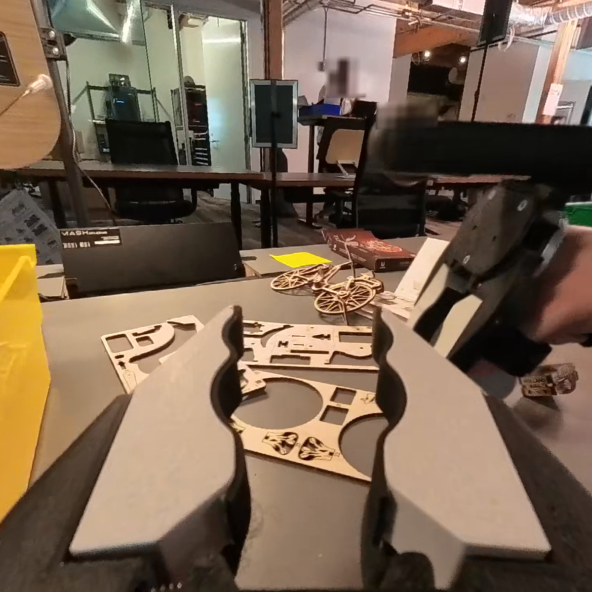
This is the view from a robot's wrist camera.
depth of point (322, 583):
0.16 m.
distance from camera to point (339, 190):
2.59 m.
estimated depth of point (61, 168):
2.12 m.
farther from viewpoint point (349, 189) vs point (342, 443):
Point (349, 189).
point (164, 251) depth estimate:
0.63 m.
